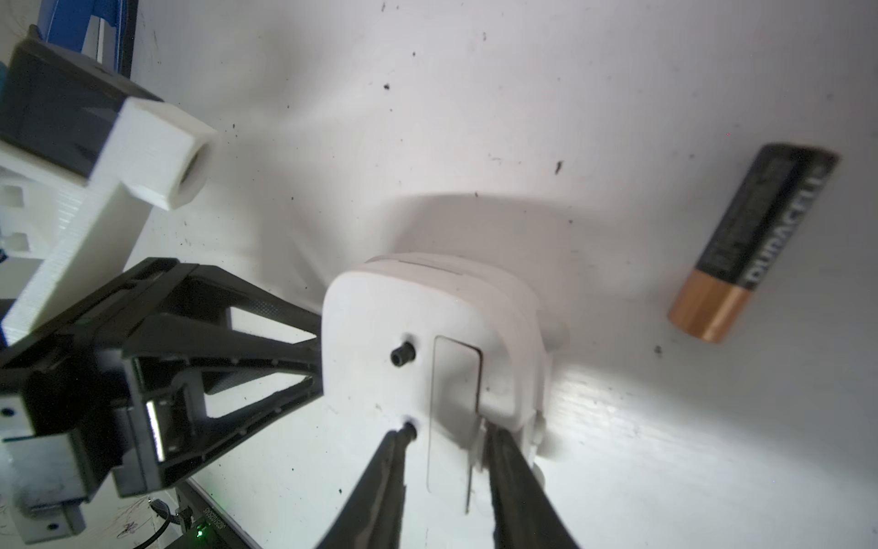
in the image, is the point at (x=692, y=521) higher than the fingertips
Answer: no
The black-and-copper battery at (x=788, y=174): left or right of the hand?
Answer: right
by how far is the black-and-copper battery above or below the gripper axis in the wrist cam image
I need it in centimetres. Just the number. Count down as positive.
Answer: -7.5
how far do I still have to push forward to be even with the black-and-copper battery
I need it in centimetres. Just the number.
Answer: 1.0
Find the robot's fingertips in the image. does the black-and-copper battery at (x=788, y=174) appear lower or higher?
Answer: higher
